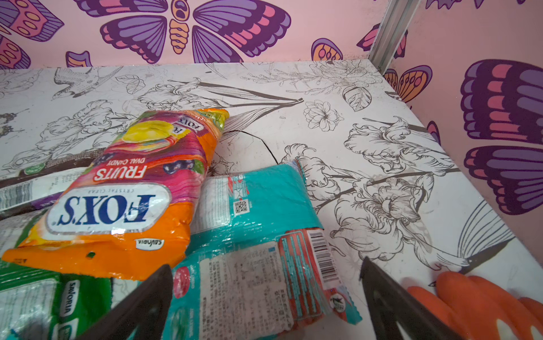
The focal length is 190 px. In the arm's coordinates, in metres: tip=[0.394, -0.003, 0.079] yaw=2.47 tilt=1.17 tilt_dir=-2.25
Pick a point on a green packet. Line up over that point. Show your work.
Green packet: at (51, 305)
Where the gripper would land: (263, 292)
Offset right in the picture ~ -0.143 m
Offset up in the picture ~ -0.005 m
Picture right, in the arm's axes = (cos(yaw), sin(yaw)) = (cos(2.47), sin(2.47)) = (-0.783, 0.622)
Picture up, in the arm's axes = (-sin(yaw), cos(yaw)) = (-0.622, -0.783)
Move = offset right * picture right + offset up * picture up = -0.143 * (-0.783, 0.622) + (-0.005) * (-0.622, -0.783) = (0.115, -0.085) m
New position = tip + move = (0.394, -0.003) + (0.115, -0.085) = (0.509, -0.088) m
Distance to move = sqrt(0.115**2 + (-0.085)**2) = 0.143 m
Already lined up (within 0.02 m)? 0.143 >= 0.02, so no
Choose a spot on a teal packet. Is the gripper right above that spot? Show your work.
Teal packet: at (257, 282)
Where the gripper would land: (263, 292)
Offset right in the picture ~ -0.004 m
Offset up in the picture ~ 0.005 m
Picture right, in the arm's axes = (cos(yaw), sin(yaw)) = (cos(2.47), sin(2.47)) = (-0.783, 0.622)
Picture up, in the arm's axes = (-sin(yaw), cos(yaw)) = (-0.622, -0.783)
Move = offset right * picture right + offset up * picture up = -0.004 * (-0.783, 0.622) + 0.005 * (-0.622, -0.783) = (0.000, -0.006) m
New position = tip + move = (0.394, -0.003) + (0.000, -0.006) = (0.394, -0.009) m
Distance to move = sqrt(0.000**2 + (-0.006)**2) = 0.006 m
Lined up (within 0.02 m)? 0.006 < 0.02, so yes
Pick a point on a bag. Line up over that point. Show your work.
Bag: at (114, 229)
Where the gripper would land: (263, 292)
Offset right in the picture ~ -0.102 m
Offset up in the picture ~ 0.032 m
Picture right, in the arm's axes = (cos(yaw), sin(yaw)) = (cos(2.47), sin(2.47)) = (-0.783, 0.622)
Picture up, in the arm's axes = (-sin(yaw), cos(yaw)) = (-0.622, -0.783)
Move = offset right * picture right + offset up * picture up = -0.102 * (-0.783, 0.622) + 0.032 * (-0.622, -0.783) = (0.060, -0.088) m
New position = tip + move = (0.394, -0.003) + (0.060, -0.088) = (0.454, -0.091) m
Distance to move = sqrt(0.060**2 + (-0.088)**2) = 0.107 m
Already lined up (within 0.02 m)? 0.107 >= 0.02, so no
